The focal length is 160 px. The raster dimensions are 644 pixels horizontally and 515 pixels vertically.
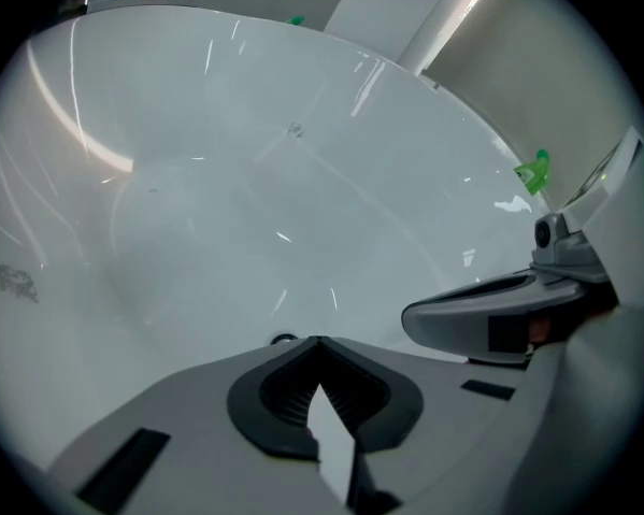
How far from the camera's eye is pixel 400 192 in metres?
0.246

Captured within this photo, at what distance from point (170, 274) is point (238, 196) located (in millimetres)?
224

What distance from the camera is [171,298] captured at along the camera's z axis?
0.761 ft

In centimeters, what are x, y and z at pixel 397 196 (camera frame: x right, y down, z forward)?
(12.6, -10.3, 25.0)

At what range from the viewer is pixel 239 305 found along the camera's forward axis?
27.2 cm

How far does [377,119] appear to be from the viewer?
0.213m

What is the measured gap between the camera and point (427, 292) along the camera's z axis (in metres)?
0.256

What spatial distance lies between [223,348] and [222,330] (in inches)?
1.47

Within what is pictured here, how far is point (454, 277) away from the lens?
0.234 metres

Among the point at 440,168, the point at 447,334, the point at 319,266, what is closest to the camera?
the point at 447,334

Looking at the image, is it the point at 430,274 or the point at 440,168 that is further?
the point at 430,274

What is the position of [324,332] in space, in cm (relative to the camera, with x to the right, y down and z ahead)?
(0.5, 14.7, 29.9)

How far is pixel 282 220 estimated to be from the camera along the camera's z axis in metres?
0.330

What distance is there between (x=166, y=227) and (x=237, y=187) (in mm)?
187

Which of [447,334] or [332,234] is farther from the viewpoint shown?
[332,234]

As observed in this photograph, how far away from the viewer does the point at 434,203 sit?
0.732 feet

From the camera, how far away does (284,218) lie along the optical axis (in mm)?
330

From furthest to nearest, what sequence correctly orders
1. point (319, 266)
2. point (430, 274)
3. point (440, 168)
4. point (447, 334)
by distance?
point (319, 266), point (430, 274), point (440, 168), point (447, 334)

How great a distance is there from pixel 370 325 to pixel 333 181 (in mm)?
284

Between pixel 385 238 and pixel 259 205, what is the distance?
0.269m

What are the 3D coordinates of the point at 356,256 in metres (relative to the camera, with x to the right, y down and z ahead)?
(0.066, -0.002, 0.309)

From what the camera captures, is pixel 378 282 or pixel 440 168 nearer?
pixel 440 168

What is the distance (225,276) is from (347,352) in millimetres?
282
